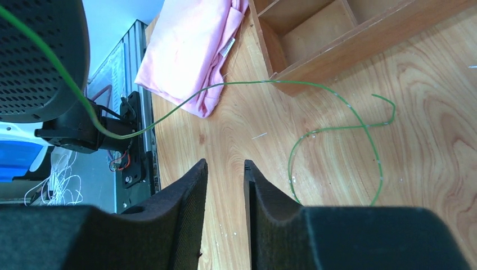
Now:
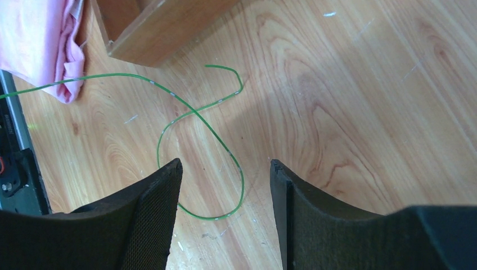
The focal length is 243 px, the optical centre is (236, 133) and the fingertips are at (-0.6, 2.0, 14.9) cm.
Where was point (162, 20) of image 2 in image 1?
[321, 61]
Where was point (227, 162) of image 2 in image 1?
[355, 180]
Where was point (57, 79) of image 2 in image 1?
[200, 97]
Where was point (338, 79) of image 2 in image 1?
out of view
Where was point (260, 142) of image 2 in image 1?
[393, 165]
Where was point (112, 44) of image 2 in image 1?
[276, 74]
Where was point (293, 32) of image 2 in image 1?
[435, 79]
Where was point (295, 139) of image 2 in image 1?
[432, 166]
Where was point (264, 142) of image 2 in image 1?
[397, 165]
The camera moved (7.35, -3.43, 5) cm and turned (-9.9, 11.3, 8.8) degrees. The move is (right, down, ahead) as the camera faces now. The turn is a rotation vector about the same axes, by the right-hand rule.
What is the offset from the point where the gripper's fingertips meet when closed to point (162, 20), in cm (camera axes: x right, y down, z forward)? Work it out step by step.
In image 1: (321, 61)
Lens distortion: small
With the camera's turn undone = (321, 61) rotated by (9.9, -11.3, -8.8) degrees = (259, 8)
Shift in x = 259 - 162 = 97 px
Pixels from centre = 259 - 236 = 23 px
Depth = (focal length · move right - pixels from centre · move ahead) / shift = (243 · 7.35 - 23 · 5) / 97 = (1786.05 - 115) / 97 = 1671.05 / 97 = 17.2 cm
Right of the camera = (x - centre x) · depth / focal length = (162 - 236) · 17.2 / 243 = -5.2 cm
Down from the camera = (y - centre y) · depth / focal length = (20 - 133) · 17.2 / 243 = -8.0 cm
From the fingertips = (right, down, depth) - fingertips = (-5.2, -8.0, 17.2) - (-0.6, 2.0, 14.9) = (-4.6, -10.0, 2.3) cm
Between the fingers? no
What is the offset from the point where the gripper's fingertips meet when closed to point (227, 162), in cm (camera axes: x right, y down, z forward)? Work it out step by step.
In image 1: (355, 180)
Lens distortion: small
With the camera's turn undone = (355, 180) rotated by (9.9, -11.3, -8.8) degrees = (301, 122)
Shift in x = 301 - 227 = 74 px
Pixels from centre = 301 - 236 = 65 px
Depth = (focal length · move right - pixels from centre · move ahead) / shift = (243 · 7.35 - 65 · 5) / 74 = (1786.05 - 325) / 74 = 1461.05 / 74 = 19.7 cm
Right of the camera = (x - centre x) · depth / focal length = (227 - 236) · 19.7 / 243 = -0.7 cm
Down from the camera = (y - centre y) · depth / focal length = (162 - 133) · 19.7 / 243 = 2.4 cm
From the fingertips = (right, down, depth) - fingertips = (-0.7, 2.4, 19.7) - (-0.6, 2.0, 14.9) = (-0.1, 0.4, 4.8) cm
Between the fingers? no
